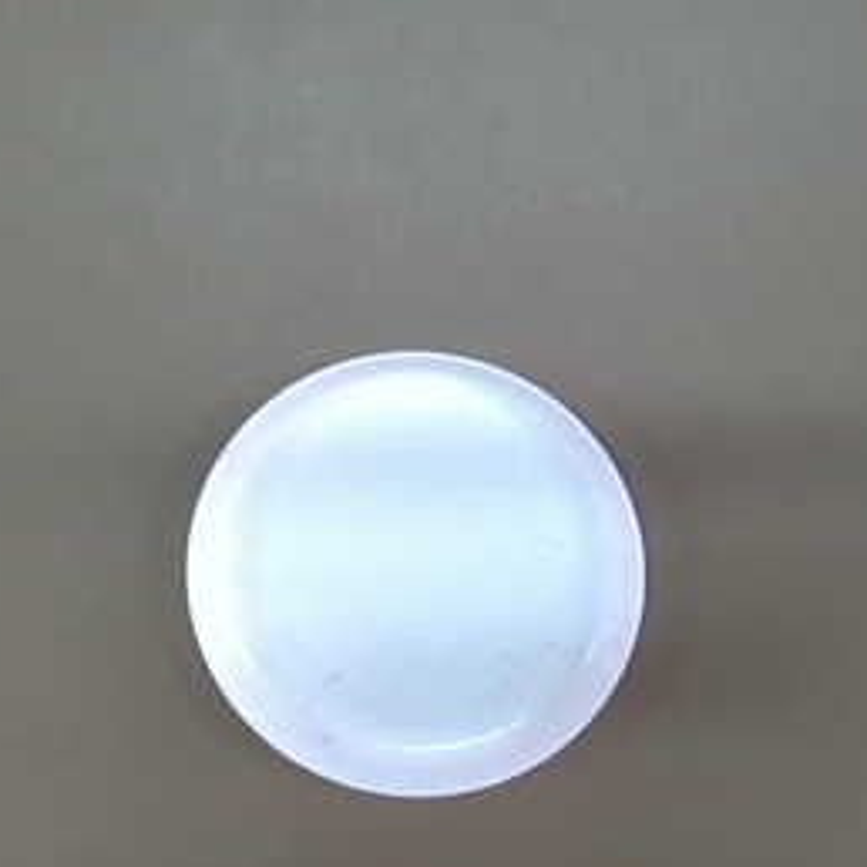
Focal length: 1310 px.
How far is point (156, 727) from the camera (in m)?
0.56
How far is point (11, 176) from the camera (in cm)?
51.8
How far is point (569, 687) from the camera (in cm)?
54.0
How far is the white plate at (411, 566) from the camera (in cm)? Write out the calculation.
Physical span ≈ 18.5 cm
Edge pixels: (189, 574), (643, 574)
Span in the image = 643 − 189 = 454 px
Distance = focal length × physical span ÷ span in the image = 1310 × 18.5 ÷ 454 = 53.4 cm
